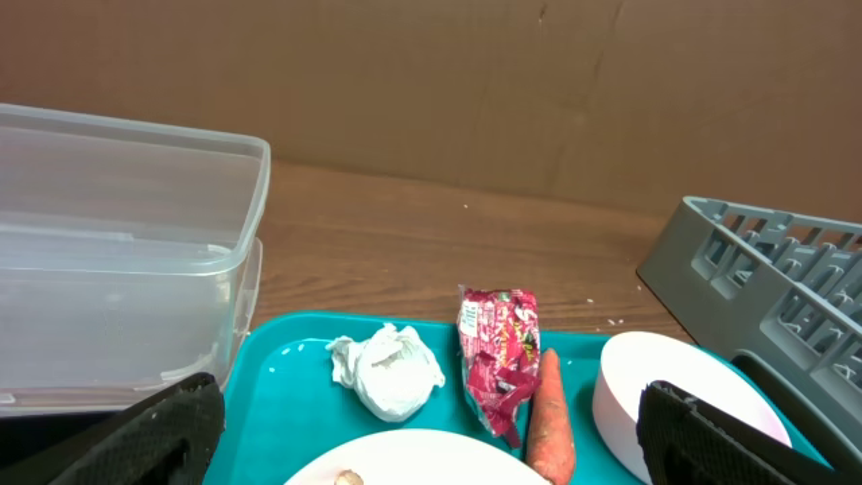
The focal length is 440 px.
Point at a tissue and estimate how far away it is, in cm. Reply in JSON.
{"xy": [388, 373], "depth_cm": 27.8}
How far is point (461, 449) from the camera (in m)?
0.251
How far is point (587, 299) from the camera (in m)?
0.464
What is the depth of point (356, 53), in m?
0.538
